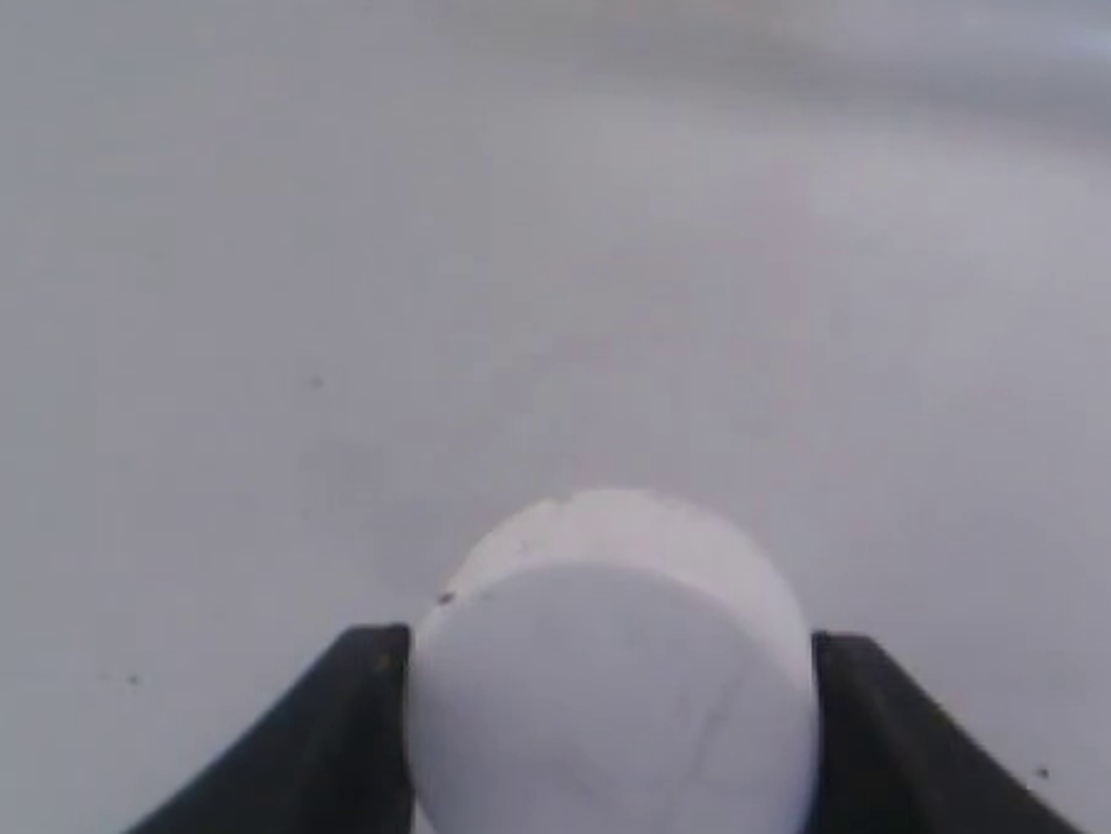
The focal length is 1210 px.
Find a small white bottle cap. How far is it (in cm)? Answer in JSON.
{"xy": [612, 746], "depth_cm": 10.1}
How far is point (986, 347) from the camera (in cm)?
13.0
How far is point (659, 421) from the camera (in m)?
0.136
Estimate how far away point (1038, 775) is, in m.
0.134
